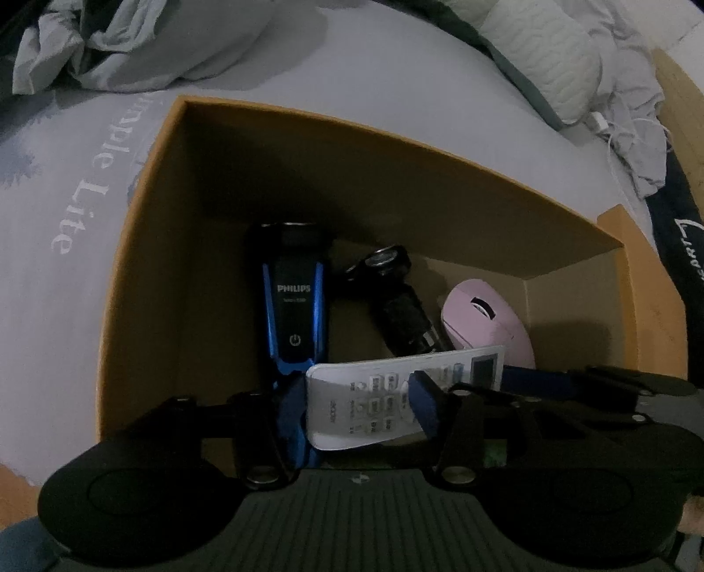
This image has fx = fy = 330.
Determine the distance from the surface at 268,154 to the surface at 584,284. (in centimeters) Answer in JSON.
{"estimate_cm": 24.8}
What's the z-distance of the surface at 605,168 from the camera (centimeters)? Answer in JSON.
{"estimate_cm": 50.6}
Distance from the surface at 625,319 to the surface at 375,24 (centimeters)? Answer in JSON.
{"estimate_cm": 48.4}
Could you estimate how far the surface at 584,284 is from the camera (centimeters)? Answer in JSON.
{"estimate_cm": 22.6}
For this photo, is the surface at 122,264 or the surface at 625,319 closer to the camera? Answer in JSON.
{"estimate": "surface at 122,264"}
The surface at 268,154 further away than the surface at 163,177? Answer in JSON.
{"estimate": true}
